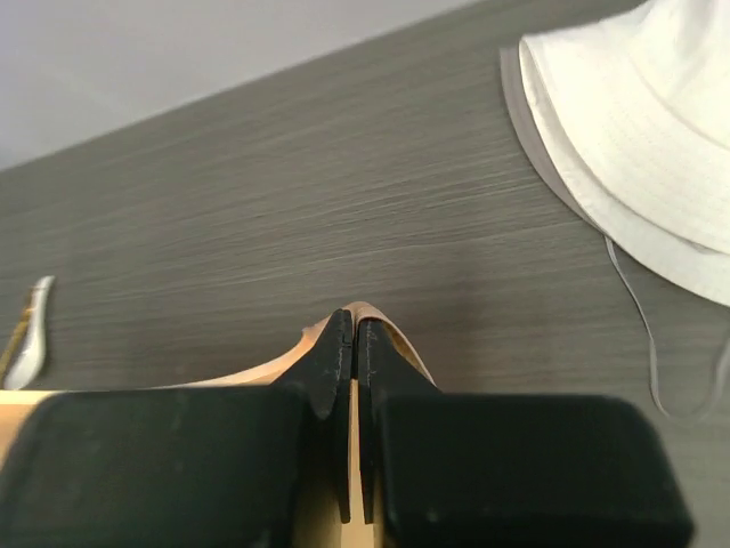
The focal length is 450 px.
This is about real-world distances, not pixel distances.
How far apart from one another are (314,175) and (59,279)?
0.37m

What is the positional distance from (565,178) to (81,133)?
0.56 metres

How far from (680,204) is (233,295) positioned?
354 millimetres

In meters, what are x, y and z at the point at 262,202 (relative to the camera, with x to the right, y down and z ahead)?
(-0.098, -0.067, 0.424)

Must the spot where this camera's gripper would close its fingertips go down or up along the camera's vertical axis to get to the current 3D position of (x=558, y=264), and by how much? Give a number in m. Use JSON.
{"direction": "up", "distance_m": 0.024}

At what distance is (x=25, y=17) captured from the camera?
0.37 m

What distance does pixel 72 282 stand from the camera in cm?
52.8

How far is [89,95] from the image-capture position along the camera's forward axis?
18.65 inches

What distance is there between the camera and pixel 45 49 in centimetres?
40.7

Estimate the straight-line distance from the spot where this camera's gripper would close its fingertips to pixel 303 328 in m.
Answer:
0.24

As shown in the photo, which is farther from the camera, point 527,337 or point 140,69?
point 140,69

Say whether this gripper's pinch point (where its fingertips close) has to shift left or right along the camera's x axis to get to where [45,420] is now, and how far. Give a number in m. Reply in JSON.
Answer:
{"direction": "left", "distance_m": 0.021}

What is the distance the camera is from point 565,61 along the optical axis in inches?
11.42

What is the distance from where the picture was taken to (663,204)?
0.27 meters

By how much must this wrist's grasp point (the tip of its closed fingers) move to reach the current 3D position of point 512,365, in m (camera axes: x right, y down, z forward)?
(0.102, 0.045, 0.154)

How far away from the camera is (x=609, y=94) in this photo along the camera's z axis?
280 mm

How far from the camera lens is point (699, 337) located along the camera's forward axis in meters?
0.26

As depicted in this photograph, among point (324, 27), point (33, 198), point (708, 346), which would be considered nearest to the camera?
point (708, 346)

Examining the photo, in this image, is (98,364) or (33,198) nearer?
(98,364)

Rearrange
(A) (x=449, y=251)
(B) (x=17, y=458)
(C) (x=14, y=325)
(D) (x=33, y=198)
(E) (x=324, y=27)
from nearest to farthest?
(B) (x=17, y=458) < (A) (x=449, y=251) < (E) (x=324, y=27) < (C) (x=14, y=325) < (D) (x=33, y=198)

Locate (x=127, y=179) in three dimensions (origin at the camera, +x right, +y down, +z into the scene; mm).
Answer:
(-281, -110, 520)

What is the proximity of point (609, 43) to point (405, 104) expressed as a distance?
155 mm

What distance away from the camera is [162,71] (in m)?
0.44

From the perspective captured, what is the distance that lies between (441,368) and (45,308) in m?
0.50

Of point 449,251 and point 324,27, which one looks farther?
point 324,27

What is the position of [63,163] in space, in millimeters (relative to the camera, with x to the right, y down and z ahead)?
(-401, -145, 584)
